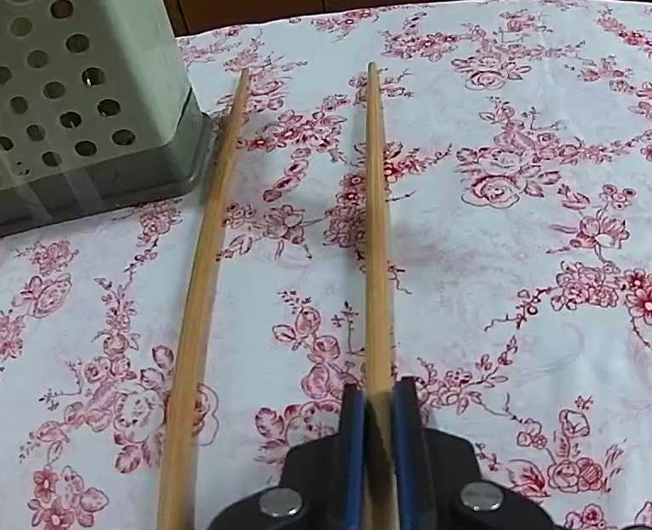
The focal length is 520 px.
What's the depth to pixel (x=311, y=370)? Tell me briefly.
The camera is separated from pixel (x=311, y=370) by 5.6 inches.
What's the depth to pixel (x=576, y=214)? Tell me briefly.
The camera is separated from pixel (x=576, y=214) by 6.4 inches.
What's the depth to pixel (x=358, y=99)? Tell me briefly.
The camera is separated from pixel (x=358, y=99) by 9.0 inches.
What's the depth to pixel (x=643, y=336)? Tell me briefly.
The camera is separated from pixel (x=643, y=336) by 5.0 inches.
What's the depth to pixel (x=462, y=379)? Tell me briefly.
The camera is separated from pixel (x=462, y=379) by 5.2 inches.
